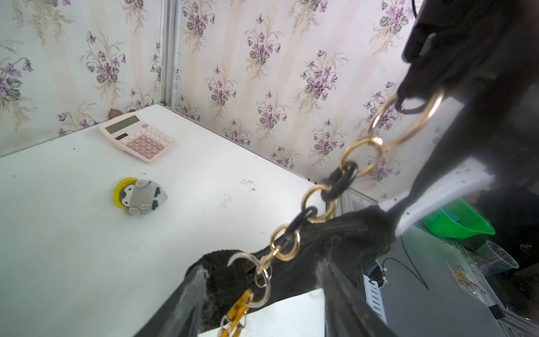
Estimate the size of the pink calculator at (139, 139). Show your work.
Actual size ≈ 15.2 cm
Edges: (112, 120), (161, 155)
Apparent size = √((161 - 112)² + (155 - 120)²) = 60 px
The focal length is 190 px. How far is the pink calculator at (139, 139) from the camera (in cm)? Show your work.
Depth = focal length × actual size / apparent size = 190 × 15.2 / 60 = 48.1 cm
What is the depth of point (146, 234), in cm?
35.9
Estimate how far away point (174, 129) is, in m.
0.63
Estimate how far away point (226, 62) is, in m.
0.68
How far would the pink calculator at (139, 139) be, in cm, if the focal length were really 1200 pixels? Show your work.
Depth = focal length × actual size / apparent size = 1200 × 15.2 / 60 = 304.0 cm
